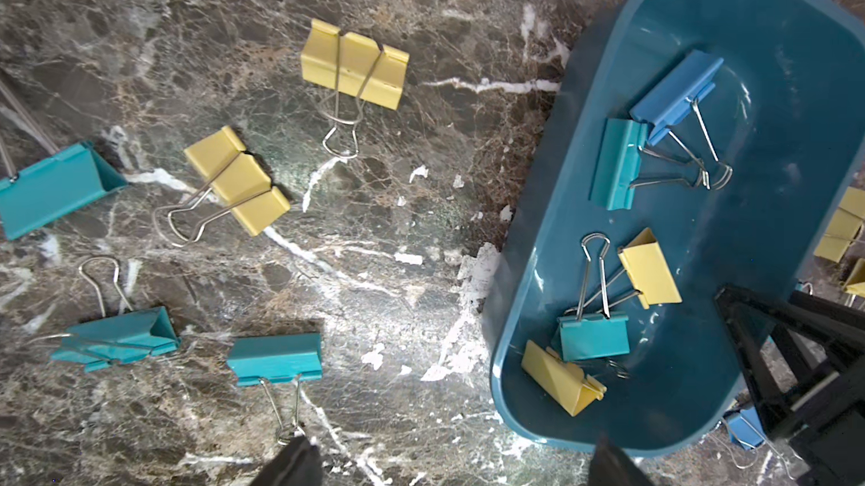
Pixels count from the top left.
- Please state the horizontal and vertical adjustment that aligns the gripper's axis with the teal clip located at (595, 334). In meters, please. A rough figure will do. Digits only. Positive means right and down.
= 0.10, 0.08
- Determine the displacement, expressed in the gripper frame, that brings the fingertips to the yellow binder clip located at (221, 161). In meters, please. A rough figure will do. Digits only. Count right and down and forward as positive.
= -0.12, -0.03, 0.13
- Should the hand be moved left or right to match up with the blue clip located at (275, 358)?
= left
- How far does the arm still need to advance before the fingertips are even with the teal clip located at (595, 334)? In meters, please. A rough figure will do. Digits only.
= 0.14
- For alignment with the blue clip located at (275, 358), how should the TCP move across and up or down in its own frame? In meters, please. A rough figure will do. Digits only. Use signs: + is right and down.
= -0.10, 0.07
